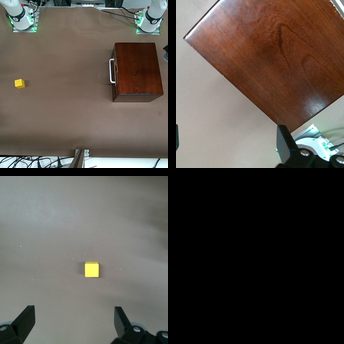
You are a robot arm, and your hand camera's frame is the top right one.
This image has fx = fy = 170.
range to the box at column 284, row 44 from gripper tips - 23.2 centimetres
